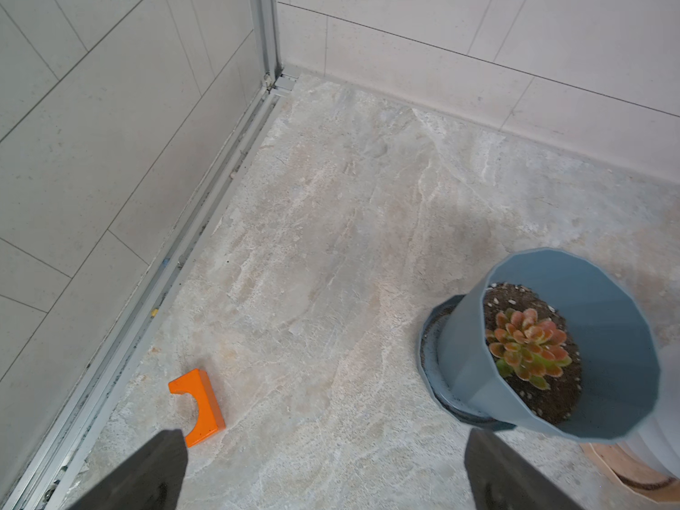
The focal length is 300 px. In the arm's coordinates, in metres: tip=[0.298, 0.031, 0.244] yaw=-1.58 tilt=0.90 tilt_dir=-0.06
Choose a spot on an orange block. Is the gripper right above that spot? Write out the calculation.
Orange block: pixel (192, 383)
Where the gripper would land: (312, 424)
Error right in the image ≈ -0.115 m
Error up in the image ≈ 0.034 m
Image right, in the arm's axes = (cos(yaw), sin(yaw)) = (cos(-1.58), sin(-1.58)) = (-0.009, -1.000)
Image up, in the arm's axes = (-sin(yaw), cos(yaw)) = (1.000, -0.009)
Move = error right × image right + error up × image up = -0.115 × (-0.009, -1.000) + 0.034 × (1.000, -0.009) = (0.035, 0.115) m
Goal = tip + move = (0.298, 0.031) + (0.035, 0.115) = (0.333, 0.146) m
Length of the move = √(0.035² + 0.115²) = 0.120 m
Lined up (within 0.02 m)? 0.120 ≥ 0.02, so no
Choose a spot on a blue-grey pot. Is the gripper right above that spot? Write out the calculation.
Blue-grey pot: pixel (606, 324)
Where the gripper would land: (312, 424)
Error right in the image ≈ 0.252 m
Error up in the image ≈ 0.074 m
Image right, in the arm's axes = (cos(yaw), sin(yaw)) = (cos(-1.58), sin(-1.58)) = (-0.009, -1.000)
Image up, in the arm's axes = (-sin(yaw), cos(yaw)) = (1.000, -0.009)
Move = error right × image right + error up × image up = 0.252 × (-0.009, -1.000) + 0.074 × (1.000, -0.009) = (0.072, -0.253) m
Goal = tip + move = (0.298, 0.031) + (0.072, -0.253) = (0.370, -0.222) m
Length of the move = √(0.072² + (-0.253)²) = 0.263 m
Lined up (within 0.02 m)? 0.263 ≥ 0.02, so no
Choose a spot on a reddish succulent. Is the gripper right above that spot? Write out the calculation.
Reddish succulent: pixel (527, 339)
Where the gripper would land: (312, 424)
Error right in the image ≈ 0.178 m
Error up in the image ≈ 0.061 m
Image right, in the arm's axes = (cos(yaw), sin(yaw)) = (cos(-1.58), sin(-1.58)) = (-0.009, -1.000)
Image up, in the arm's axes = (-sin(yaw), cos(yaw)) = (1.000, -0.009)
Move = error right × image right + error up × image up = 0.178 × (-0.009, -1.000) + 0.061 × (1.000, -0.009) = (0.059, -0.179) m
Goal = tip + move = (0.298, 0.031) + (0.059, -0.179) = (0.357, -0.148) m
Length of the move = √(0.059² + (-0.179)²) = 0.188 m
Lined up (within 0.02 m)? 0.188 ≥ 0.02, so no
